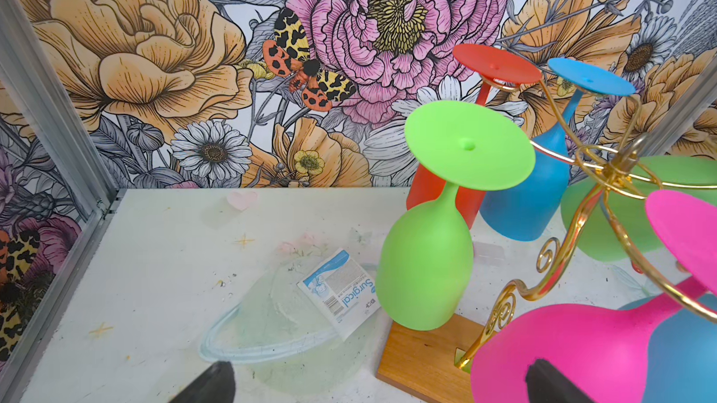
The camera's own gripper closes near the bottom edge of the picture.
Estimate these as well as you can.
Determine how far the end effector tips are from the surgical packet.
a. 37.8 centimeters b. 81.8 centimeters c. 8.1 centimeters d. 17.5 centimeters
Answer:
a.
